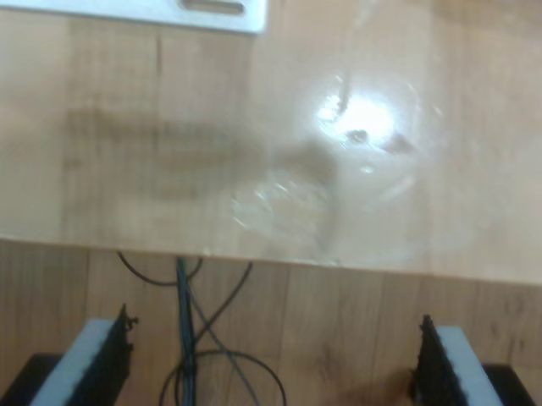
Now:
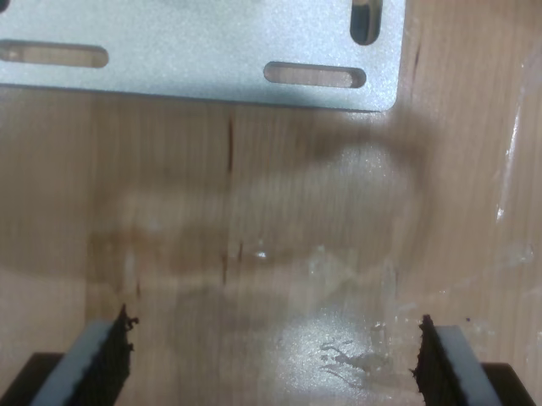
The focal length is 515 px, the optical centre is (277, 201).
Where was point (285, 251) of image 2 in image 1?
[197, 127]
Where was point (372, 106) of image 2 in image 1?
[249, 27]
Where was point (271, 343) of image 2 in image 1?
[188, 191]
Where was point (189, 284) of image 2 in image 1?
[132, 148]
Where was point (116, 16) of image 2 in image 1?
out of view
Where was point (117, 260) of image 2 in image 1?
[84, 128]
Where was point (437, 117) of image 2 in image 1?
[297, 39]
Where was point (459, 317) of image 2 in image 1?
[316, 178]
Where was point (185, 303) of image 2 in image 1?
[129, 160]
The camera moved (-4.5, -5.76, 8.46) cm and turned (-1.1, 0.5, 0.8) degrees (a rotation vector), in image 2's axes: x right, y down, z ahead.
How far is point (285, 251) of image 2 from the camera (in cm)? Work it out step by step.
In image 1: (197, 127)
Lens distortion: small
Without the rotation = (197, 127) rotated by (1.1, -0.5, -0.8) degrees = (191, 118)
Disparity in y = 118 - 251 = -133 px
Pixels from centre = 118 - 201 = -83 px
Depth = (focal length * move down - pixels from centre * move ahead) / disparity = (515 * (-5.76) - (-83) * 8.46) / (-133) = (-2966.4 - (-702.18)) / (-133) = -2264.22 / (-133) = 17.0 cm
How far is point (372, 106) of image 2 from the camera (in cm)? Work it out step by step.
In image 1: (249, 27)
Lens distortion: small
Without the rotation = (249, 27) rotated by (1.1, -0.5, -0.8) degrees = (242, 16)
Disparity in x = 242 - 372 = -130 px
Pixels from centre = 242 - 277 = -35 px
Depth = (focal length * move right - pixels from centre * move ahead) / disparity = (515 * (-4.5) - (-35) * 8.46) / (-130) = (-2317.5 - (-296.1)) / (-130) = -2021.4 / (-130) = 15.5 cm
